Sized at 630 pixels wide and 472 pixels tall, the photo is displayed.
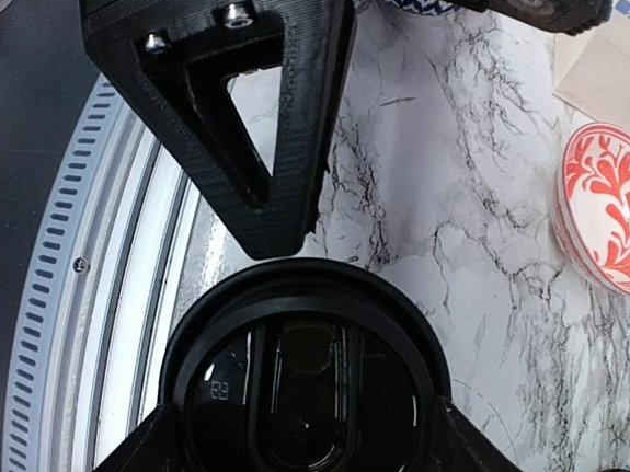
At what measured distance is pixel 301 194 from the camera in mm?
92

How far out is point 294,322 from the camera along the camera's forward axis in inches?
3.89

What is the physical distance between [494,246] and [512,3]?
17.4cm

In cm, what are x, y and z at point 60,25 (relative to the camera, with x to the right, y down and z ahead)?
(-26.5, -22.3, 29.1)

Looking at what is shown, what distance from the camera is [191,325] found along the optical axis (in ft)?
0.33

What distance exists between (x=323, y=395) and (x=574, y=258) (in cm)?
17.8

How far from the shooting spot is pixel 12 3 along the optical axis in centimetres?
31.3

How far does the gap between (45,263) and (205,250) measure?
0.13 m

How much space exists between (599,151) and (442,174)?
121mm

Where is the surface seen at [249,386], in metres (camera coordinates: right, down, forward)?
(-0.017, 0.039, 0.092)

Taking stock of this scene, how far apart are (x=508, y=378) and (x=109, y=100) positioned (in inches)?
13.99

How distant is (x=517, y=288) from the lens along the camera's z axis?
0.22m

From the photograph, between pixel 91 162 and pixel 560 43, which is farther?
pixel 560 43

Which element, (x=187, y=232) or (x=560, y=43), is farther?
(x=560, y=43)

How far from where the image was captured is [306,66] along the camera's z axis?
0.07 m

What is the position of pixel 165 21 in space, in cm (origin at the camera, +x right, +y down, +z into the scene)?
(-3.3, -4.8, 7.1)

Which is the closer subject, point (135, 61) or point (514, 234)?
point (135, 61)

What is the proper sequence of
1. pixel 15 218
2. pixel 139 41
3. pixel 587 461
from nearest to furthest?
pixel 139 41
pixel 587 461
pixel 15 218

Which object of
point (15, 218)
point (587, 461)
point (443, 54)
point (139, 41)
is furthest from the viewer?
point (443, 54)

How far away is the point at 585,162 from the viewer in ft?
0.71

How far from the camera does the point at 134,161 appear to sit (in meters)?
0.24

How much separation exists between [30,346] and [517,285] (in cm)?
33.7

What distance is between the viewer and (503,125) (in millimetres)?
257
